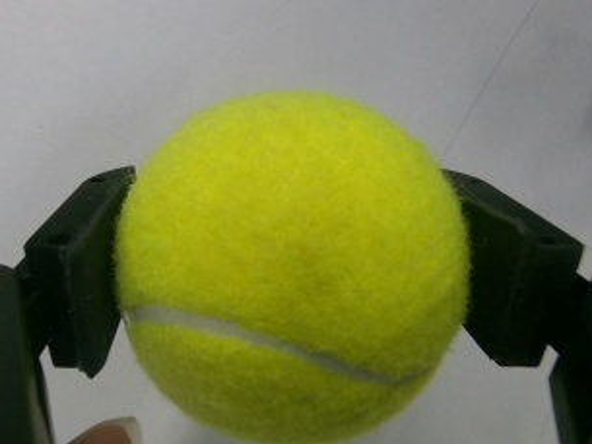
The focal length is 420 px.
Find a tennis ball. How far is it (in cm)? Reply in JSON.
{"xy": [294, 251], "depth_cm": 6.5}
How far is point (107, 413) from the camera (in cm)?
17.0
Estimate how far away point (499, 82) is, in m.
0.257
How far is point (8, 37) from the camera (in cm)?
25.5
